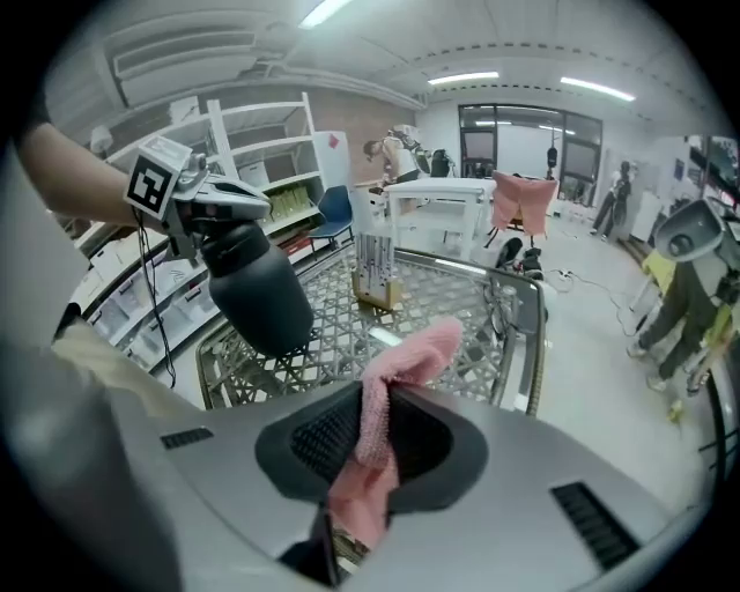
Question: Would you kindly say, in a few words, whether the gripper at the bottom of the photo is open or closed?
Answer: Closed on a cloth

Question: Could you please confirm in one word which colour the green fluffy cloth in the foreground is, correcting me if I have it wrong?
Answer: Pink

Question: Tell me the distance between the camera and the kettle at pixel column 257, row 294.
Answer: 20.6cm

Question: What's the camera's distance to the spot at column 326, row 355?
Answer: 28.9cm

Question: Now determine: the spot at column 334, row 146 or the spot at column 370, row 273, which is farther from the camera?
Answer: The spot at column 334, row 146

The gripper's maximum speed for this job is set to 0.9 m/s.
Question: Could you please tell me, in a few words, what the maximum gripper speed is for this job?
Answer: 0.9 m/s

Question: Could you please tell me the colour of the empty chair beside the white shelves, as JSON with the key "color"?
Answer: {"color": "blue"}

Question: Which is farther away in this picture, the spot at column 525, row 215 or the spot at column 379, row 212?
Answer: The spot at column 379, row 212

